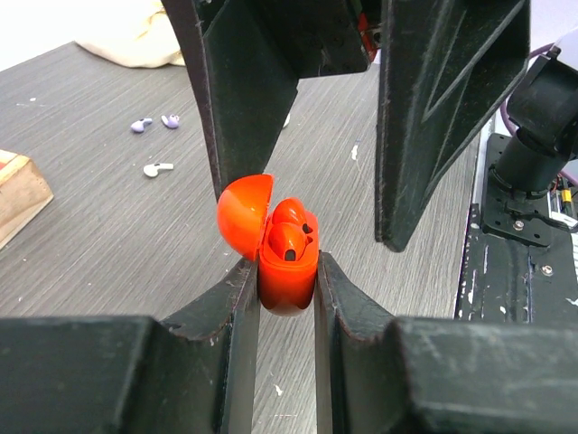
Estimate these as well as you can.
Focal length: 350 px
How much further from the lens than the spot at pixel 46,181 is the spot at pixel 336,119 (centimetres)? Digits only. -> 12.5
Could you estimate how far the spot at pixel 76,138 is from the camera (centimetres)? Digits only. -> 44.2
Which is nearer in depth, the spot at pixel 188,190 or the spot at pixel 148,53? -> spot at pixel 188,190
Range to the spot at pixel 97,245 (centimetres)? Digits only. -> 33.6
The spot at pixel 283,303: more than 5 centimetres from the lens or not? Yes or no? -> Yes
